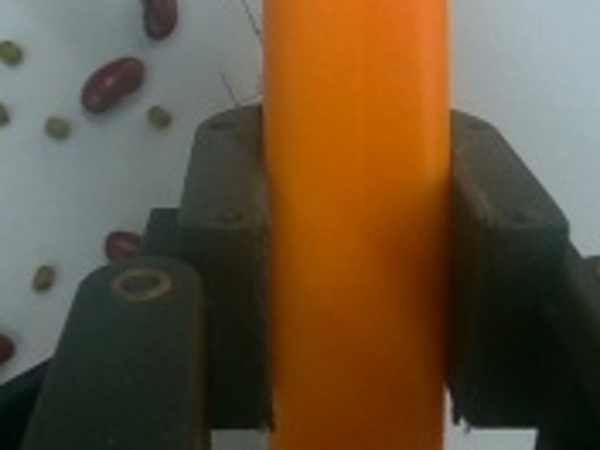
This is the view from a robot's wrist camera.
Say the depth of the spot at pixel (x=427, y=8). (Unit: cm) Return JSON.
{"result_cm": 7.2}
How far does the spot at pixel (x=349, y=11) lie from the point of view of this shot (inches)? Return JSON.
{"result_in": 2.8}
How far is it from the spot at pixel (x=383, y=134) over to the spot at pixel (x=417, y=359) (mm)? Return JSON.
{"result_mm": 23}
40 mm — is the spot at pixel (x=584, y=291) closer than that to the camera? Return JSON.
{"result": false}
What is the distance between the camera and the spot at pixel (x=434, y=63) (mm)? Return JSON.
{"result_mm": 73}
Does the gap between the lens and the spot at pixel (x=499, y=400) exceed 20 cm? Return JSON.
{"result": false}
